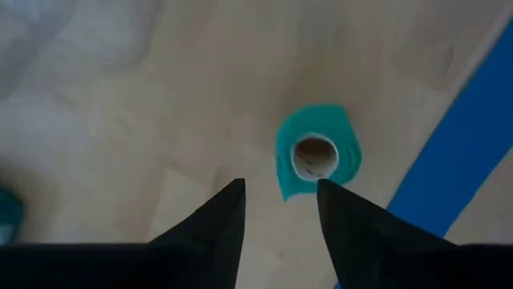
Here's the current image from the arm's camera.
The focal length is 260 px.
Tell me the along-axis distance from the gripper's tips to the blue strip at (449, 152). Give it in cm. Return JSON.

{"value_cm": 7.3}

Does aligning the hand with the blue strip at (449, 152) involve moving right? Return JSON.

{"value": true}

